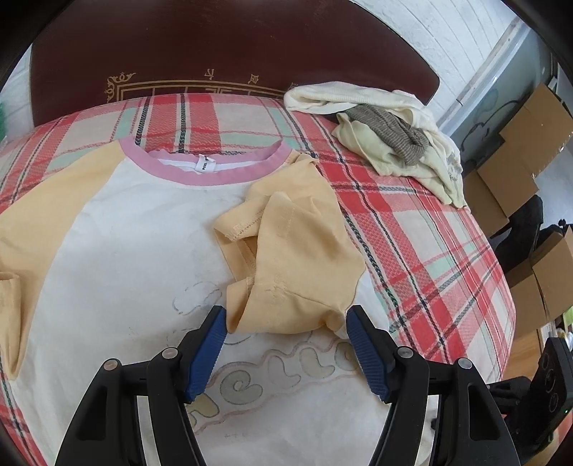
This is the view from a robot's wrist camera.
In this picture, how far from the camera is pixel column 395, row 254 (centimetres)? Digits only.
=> 22
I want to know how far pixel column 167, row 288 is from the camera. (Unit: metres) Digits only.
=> 0.11
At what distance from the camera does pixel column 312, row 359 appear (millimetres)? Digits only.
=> 123
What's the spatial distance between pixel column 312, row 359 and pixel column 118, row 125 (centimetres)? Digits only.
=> 29
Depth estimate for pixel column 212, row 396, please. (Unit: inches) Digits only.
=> 4
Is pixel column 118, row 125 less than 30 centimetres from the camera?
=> Yes.
